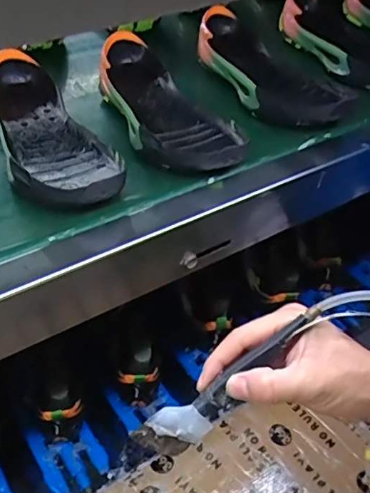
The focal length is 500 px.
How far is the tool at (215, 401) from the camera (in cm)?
35.7
